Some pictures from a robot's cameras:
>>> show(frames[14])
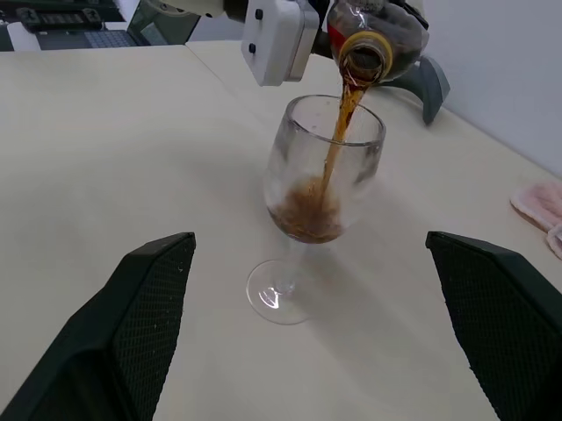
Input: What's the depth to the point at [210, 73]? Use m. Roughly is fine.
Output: 0.59
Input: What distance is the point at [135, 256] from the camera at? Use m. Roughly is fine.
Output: 0.08
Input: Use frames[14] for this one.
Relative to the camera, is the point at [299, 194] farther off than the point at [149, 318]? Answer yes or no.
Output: Yes
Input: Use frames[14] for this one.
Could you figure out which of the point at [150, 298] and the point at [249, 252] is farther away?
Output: point at [249, 252]
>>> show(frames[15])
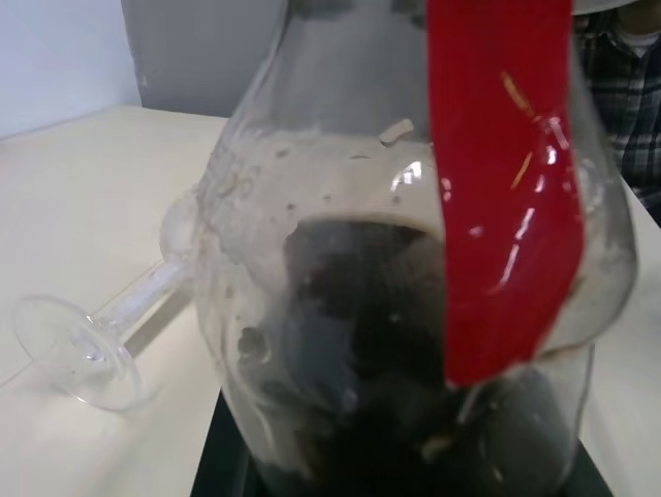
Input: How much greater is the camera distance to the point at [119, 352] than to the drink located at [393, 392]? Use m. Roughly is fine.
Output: 0.11
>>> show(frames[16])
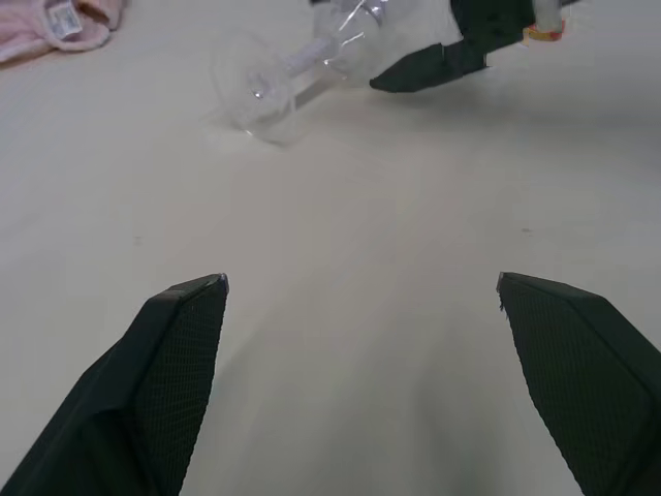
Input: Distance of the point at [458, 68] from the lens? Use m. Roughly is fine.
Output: 0.24
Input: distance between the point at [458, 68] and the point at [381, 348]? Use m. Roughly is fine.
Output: 0.18
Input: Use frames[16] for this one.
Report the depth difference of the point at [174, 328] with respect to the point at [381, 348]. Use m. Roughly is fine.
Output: -0.08
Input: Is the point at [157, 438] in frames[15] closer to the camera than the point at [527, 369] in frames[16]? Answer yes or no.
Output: No
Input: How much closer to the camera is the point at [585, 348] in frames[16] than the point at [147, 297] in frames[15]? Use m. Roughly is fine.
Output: 0.15
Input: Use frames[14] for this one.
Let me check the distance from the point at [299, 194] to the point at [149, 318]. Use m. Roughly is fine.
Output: 0.14
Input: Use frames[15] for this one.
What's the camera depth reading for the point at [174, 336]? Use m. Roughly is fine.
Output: 0.24
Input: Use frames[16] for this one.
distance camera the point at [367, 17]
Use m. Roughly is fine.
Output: 0.28
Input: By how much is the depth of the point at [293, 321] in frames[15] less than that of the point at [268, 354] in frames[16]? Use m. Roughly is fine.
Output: 0.02
